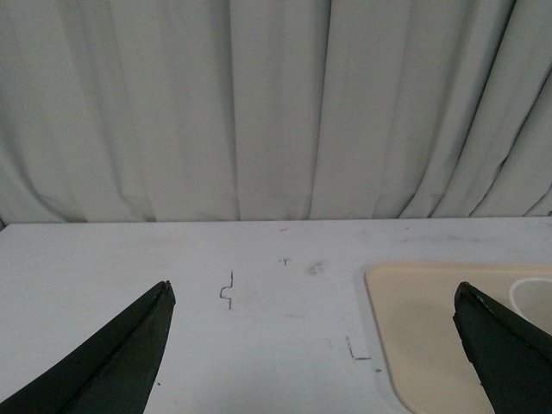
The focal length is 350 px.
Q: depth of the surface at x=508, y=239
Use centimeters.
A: 57.6 centimeters
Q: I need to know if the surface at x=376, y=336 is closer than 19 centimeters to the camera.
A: No
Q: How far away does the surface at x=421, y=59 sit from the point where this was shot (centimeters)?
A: 44.9 centimeters
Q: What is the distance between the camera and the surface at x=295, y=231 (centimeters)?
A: 58.8 centimeters
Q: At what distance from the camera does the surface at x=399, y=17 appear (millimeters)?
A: 412 millimeters
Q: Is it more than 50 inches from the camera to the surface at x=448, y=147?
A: No
